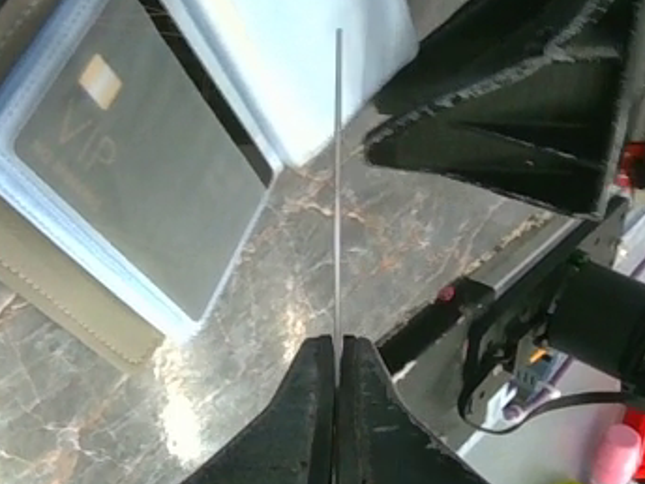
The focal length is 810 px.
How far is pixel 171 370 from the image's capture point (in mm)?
271

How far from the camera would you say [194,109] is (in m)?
0.215

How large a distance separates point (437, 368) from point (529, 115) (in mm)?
225

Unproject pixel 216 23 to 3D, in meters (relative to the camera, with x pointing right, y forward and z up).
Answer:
(-0.027, 0.212, 0.056)

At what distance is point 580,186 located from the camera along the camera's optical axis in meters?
0.255

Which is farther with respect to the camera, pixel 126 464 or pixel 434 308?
pixel 434 308

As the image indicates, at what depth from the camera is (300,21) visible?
0.230 m

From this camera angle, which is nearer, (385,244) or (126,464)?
(126,464)

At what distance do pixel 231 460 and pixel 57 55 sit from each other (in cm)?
11.7

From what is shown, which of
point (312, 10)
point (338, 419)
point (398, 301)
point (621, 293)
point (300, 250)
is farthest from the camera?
point (621, 293)

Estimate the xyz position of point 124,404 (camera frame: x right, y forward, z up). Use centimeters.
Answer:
(-6.3, 25.9, -5.2)

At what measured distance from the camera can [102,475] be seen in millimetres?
264

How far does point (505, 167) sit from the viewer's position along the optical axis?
26.4cm

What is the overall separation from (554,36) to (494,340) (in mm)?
284

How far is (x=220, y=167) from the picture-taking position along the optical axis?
23.0 cm

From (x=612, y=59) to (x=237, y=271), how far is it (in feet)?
0.450

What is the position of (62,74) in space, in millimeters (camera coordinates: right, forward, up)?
(-56, 177, 36)

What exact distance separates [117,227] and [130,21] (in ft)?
0.161

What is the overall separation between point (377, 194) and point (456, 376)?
17.8 cm

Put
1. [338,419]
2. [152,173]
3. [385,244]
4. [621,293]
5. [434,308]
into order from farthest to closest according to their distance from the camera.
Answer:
[621,293] > [434,308] > [385,244] > [152,173] > [338,419]

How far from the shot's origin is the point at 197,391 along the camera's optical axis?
0.286 metres

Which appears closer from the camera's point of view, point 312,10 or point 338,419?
point 338,419

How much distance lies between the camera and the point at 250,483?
83mm
